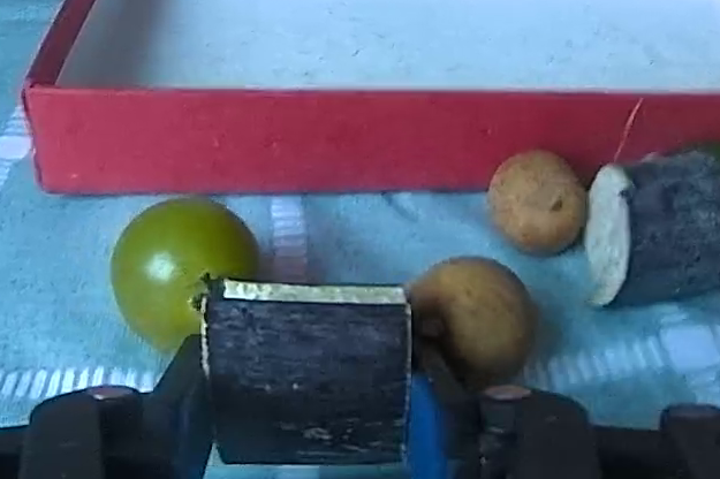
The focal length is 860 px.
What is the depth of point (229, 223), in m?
0.18
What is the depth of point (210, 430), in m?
0.13
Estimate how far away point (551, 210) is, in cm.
20.7
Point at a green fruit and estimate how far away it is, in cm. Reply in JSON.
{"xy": [187, 240], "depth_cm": 17.5}
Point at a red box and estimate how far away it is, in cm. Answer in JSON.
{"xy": [219, 47], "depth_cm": 31.9}
